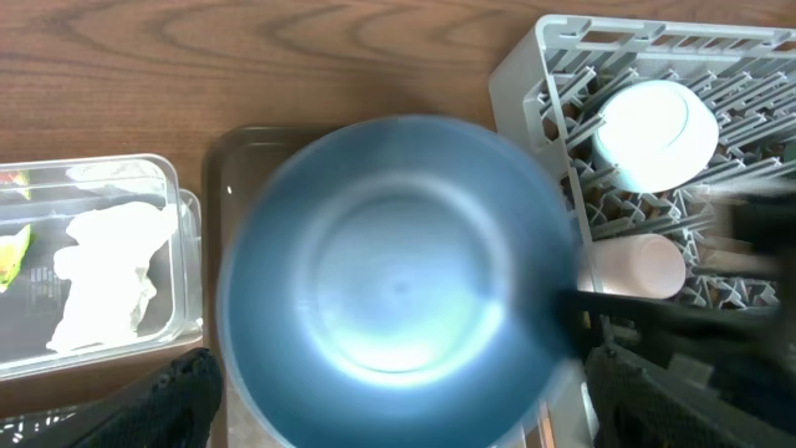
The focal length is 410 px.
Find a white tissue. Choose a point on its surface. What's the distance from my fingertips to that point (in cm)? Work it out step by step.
Where the fingertips would meet: pixel (397, 367), depth ≈ 9.5 cm
White tissue: pixel (120, 234), depth ≈ 32.8 cm
Ahead = object depth - fingertip depth = 32.8 - 9.5 = 23.3 cm
Right of the fingertips ≈ -22.9 cm
Down from the fingertips ≈ -2.6 cm
Distance = sqrt(ahead^2 + right^2 + down^2) = sqrt(23.3^2 + (-22.9)^2 + (-2.6)^2) = 32.8 cm
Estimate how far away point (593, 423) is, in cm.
35.2
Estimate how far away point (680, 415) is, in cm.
6.5
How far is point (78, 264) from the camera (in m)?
0.316
